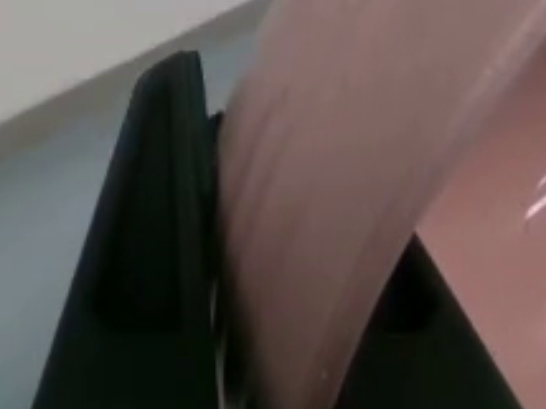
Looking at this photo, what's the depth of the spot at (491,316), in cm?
16.2 cm
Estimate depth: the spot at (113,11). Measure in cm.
25.7 cm
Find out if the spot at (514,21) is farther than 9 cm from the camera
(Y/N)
N
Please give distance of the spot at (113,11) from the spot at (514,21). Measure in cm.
21.1 cm
